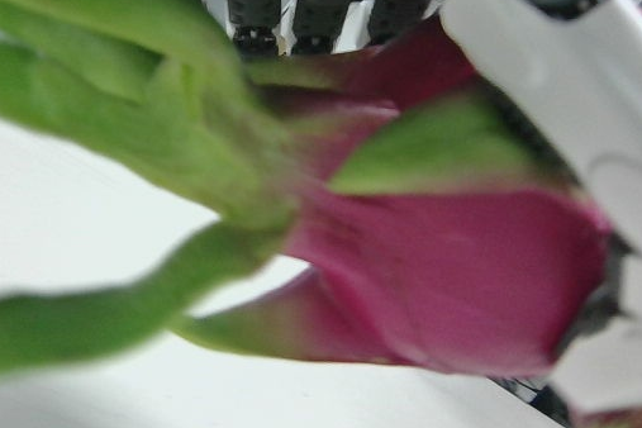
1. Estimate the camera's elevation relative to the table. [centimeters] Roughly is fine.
about 18 centimetres
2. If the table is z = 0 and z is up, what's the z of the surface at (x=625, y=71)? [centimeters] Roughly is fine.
about 20 centimetres
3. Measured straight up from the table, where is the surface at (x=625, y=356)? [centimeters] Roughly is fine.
about 18 centimetres
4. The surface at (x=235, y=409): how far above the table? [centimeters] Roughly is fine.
about 0 centimetres
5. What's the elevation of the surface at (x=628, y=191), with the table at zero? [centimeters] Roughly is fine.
about 19 centimetres
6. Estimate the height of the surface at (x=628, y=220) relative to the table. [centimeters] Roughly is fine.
about 19 centimetres
